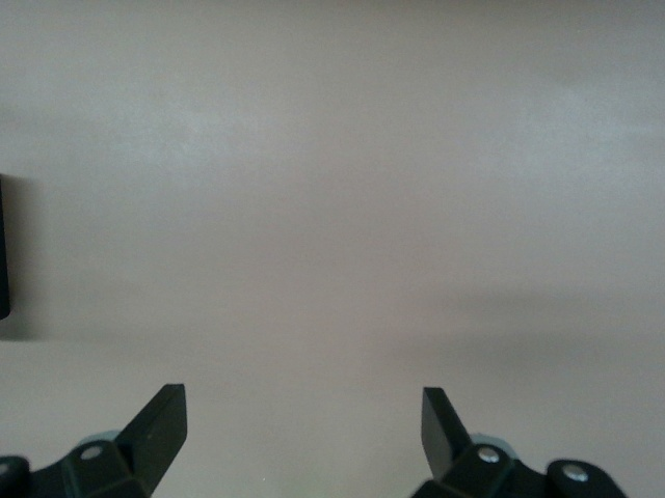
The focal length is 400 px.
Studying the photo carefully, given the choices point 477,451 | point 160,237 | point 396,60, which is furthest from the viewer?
point 160,237

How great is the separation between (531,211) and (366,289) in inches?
10.35

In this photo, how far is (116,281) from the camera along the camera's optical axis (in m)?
0.60

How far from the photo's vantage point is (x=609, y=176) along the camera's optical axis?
565 mm

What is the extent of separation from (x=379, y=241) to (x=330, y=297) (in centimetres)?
11.0

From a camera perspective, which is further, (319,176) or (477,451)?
(319,176)

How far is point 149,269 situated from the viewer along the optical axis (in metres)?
0.60

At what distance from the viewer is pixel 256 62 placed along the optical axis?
556 millimetres

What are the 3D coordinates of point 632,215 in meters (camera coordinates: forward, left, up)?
(0.570, -0.426, 0.051)

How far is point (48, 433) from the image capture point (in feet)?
2.09

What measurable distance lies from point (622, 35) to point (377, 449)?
0.69 m

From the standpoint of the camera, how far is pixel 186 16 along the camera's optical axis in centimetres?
55.0

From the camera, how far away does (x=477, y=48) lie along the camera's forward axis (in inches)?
21.52

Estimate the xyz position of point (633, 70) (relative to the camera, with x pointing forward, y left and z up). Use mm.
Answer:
(545, -408, 247)

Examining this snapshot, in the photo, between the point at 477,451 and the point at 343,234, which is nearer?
the point at 477,451

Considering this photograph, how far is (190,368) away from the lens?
0.62 metres

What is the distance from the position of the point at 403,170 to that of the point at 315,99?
0.16m

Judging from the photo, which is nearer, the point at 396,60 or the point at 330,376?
the point at 396,60

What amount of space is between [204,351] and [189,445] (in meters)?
0.16

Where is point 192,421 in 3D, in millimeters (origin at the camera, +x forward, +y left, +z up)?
(629, 224, -270)

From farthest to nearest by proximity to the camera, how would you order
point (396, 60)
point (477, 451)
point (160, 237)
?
1. point (160, 237)
2. point (396, 60)
3. point (477, 451)

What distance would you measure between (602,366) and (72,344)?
0.81 meters

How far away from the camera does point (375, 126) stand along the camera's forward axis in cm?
56.4
